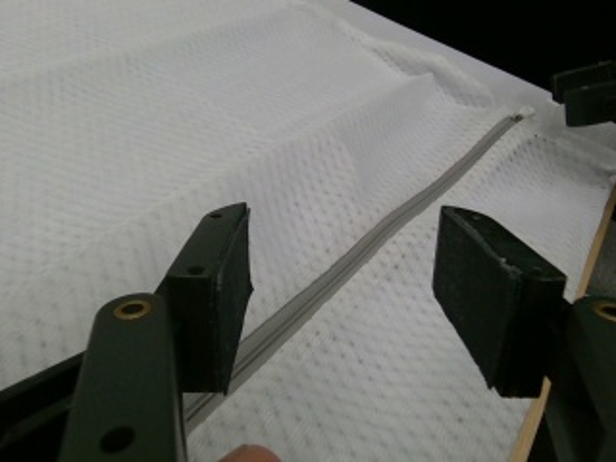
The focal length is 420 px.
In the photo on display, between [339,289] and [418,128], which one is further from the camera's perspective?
[418,128]

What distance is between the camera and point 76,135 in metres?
0.21

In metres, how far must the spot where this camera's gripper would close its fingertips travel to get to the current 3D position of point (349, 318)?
0.07

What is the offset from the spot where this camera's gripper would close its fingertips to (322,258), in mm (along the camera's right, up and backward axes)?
(-2, -11, -79)

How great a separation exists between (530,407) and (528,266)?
113 millimetres

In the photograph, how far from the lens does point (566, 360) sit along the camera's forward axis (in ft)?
0.22

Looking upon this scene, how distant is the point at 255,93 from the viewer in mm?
277

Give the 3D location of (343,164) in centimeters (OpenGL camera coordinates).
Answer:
(2.0, 3.8, -24.1)

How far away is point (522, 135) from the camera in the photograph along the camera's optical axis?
30.4 cm

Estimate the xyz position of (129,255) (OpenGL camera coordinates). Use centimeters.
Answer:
(-7.3, -1.0, -16.9)

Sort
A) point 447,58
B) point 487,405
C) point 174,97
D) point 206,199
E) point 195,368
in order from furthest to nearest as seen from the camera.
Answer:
point 447,58, point 174,97, point 206,199, point 487,405, point 195,368

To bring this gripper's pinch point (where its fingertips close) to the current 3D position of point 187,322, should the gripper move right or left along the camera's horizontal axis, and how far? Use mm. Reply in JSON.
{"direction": "left", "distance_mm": 29}

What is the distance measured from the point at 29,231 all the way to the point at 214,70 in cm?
16.9

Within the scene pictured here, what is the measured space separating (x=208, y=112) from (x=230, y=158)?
4.6cm

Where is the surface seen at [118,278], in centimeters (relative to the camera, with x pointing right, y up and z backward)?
(-7.4, -1.8, -16.0)

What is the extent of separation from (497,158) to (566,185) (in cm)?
4.7

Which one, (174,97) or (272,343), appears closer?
(272,343)

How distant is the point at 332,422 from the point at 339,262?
0.233 feet

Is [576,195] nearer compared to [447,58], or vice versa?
[576,195]

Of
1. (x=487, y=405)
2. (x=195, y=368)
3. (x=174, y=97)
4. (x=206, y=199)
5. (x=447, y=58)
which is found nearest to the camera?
(x=195, y=368)

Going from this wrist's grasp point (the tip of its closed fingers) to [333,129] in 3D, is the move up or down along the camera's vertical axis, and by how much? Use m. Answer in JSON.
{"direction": "up", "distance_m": 0.065}

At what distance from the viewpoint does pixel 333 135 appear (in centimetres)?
25.8

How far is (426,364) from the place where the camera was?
163 mm

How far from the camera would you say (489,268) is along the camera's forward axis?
79mm

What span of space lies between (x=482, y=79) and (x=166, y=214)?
0.32 meters

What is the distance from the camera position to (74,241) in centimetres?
17.0

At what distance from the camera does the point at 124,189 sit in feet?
0.64
